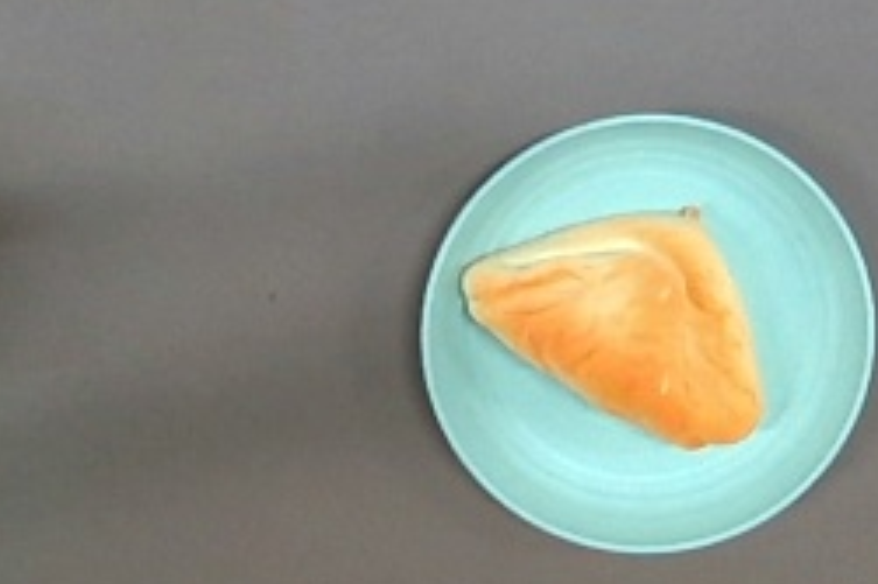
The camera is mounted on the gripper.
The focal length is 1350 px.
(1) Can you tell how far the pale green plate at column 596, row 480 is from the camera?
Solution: About 61.3 cm.
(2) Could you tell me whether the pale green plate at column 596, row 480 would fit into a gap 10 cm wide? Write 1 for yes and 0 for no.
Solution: 0
